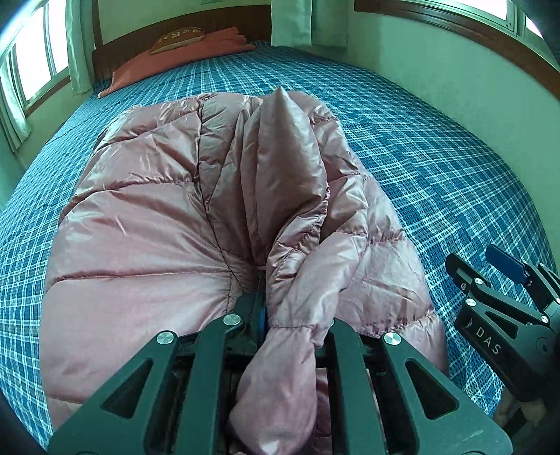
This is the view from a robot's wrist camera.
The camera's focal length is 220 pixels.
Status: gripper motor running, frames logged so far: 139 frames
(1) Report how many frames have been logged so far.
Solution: So far, 139 frames have been logged.
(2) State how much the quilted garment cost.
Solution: I can't tell the garment's price from a photo.
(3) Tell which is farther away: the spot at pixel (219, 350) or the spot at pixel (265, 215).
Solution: the spot at pixel (265, 215)
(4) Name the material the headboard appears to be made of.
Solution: Brown wood
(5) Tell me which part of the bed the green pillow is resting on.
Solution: The pillow is orange-red, at the head end.
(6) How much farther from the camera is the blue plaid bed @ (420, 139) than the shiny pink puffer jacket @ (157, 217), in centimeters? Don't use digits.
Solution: sixteen centimetres
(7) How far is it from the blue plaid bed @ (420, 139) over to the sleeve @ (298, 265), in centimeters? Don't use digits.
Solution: thirty-six centimetres
